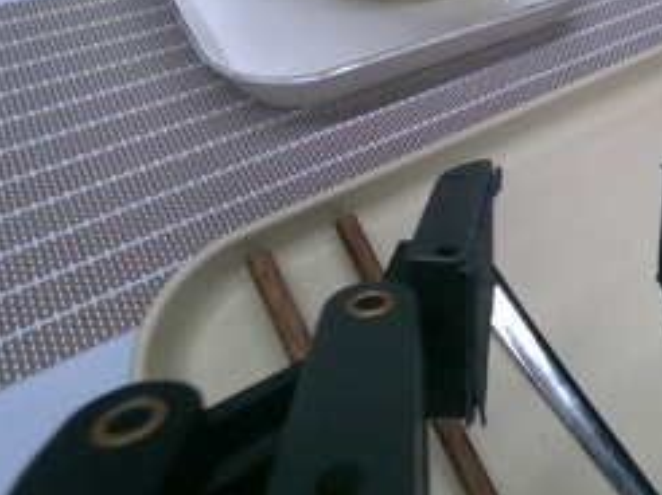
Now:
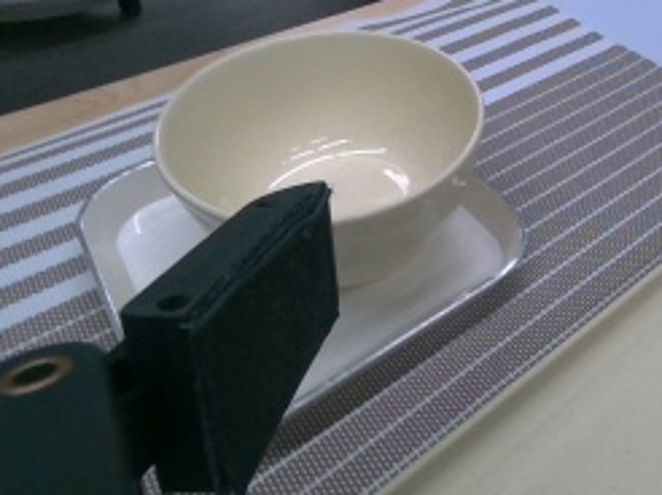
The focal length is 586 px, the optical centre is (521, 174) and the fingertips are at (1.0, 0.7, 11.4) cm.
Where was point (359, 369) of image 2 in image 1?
[379, 64]
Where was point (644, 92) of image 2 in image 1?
out of view
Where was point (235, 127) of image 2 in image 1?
out of view
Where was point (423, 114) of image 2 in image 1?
out of view
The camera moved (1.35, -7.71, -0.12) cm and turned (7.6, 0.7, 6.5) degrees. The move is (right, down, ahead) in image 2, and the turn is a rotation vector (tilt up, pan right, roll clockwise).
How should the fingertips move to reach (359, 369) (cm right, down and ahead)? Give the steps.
In image 1: (379, 64)
Lens distortion: small
Corrected for the turn = (379, 64) rotated by (-7.6, -0.7, -6.5) degrees = (366, 159)
Shift in y = 159 - 369 = -210 px
Pixels from centre = 159 - 174 = -15 px
Depth = (focal length * move down - pixels from centre * move ahead) / shift = (586 * (-7.71) - (-15) * (-0.12)) / (-210) = (-4518.06 - 1.8) / (-210) = -4519.86 / (-210) = 21.5 cm
Right of the camera = (x - centre x) * depth / focal length = (359 - 521) * 21.5 / 586 = -5.9 cm
Down from the camera = (y - centre y) * depth / focal length = (369 - 174) * 21.5 / 586 = 7.2 cm
From the fingertips = (right, down, depth) - fingertips = (-5.9, 7.2, 21.5) - (1.0, 0.7, 11.4) = (-6.9, 6.5, 10.1) cm
Would closing now pinch that exact spot? no
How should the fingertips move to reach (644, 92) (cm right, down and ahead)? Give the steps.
In image 1: out of view, so can't triangulate
Depth ~ 36.8 cm
Right of the camera = (x - centre x) * depth / focal length = (644 - 521) * 36.8 / 586 = 7.7 cm
Down from the camera = (y - centre y) * depth / focal length = (92 - 174) * 36.8 / 586 = -5.1 cm
From the fingertips = (right, down, depth) - fingertips = (7.7, -5.1, 36.8) - (1.0, 0.7, 11.4) = (6.7, -5.8, 25.4) cm
Would closing now pinch that exact spot? no
